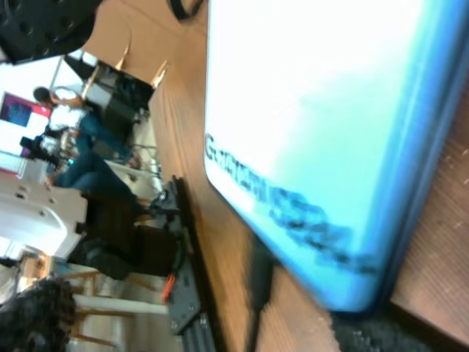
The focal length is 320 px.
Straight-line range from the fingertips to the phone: 7.0 centimetres.
